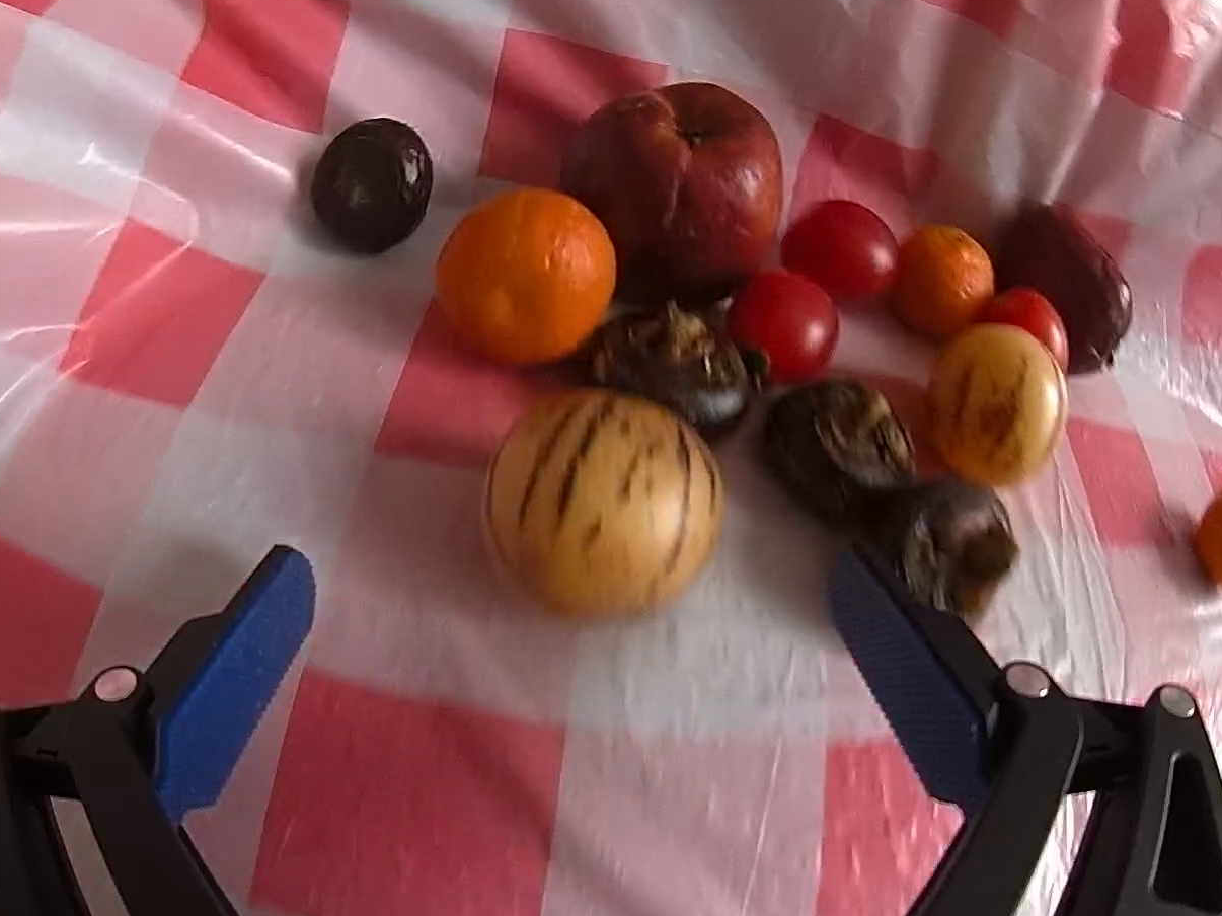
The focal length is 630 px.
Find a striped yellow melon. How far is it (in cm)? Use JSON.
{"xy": [603, 503], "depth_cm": 10.0}
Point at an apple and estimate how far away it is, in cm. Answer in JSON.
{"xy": [679, 186], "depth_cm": 15.3}
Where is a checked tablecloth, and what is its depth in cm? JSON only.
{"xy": [71, 116], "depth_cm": 13.0}
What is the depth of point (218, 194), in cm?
17.2
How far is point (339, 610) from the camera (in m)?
0.122
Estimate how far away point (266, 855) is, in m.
0.085
